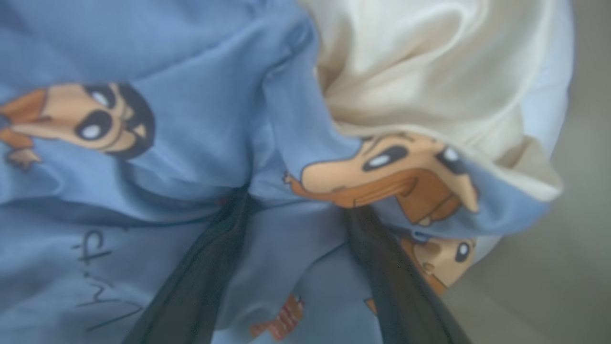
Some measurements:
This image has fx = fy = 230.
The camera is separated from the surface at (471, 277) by 273 mm.
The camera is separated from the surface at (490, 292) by 263 mm.
